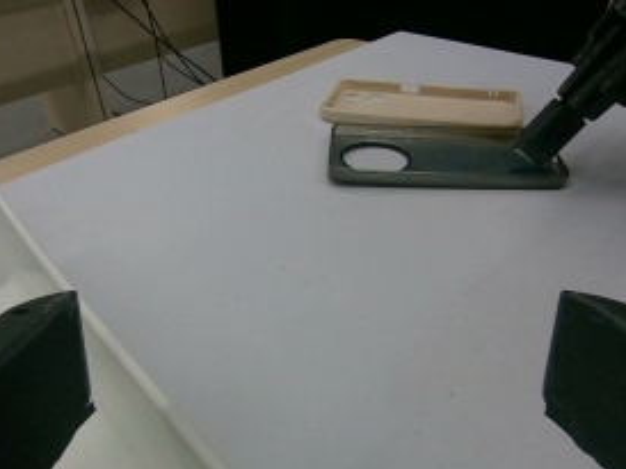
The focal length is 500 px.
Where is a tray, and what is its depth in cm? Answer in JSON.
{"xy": [389, 104], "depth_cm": 46.4}
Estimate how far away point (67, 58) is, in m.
1.55
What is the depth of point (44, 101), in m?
2.07
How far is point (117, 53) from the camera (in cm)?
163.1
